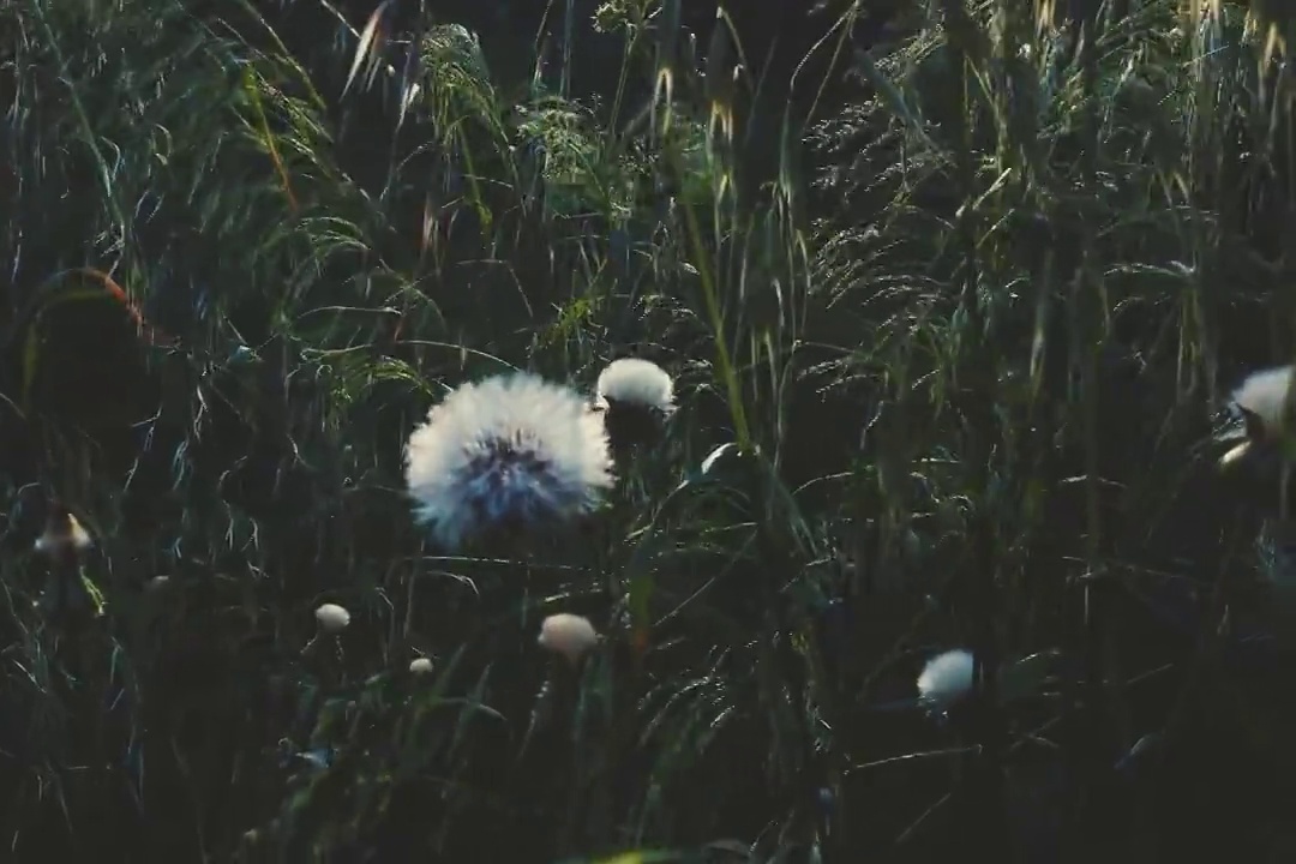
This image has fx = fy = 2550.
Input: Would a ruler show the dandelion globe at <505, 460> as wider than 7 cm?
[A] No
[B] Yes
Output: A
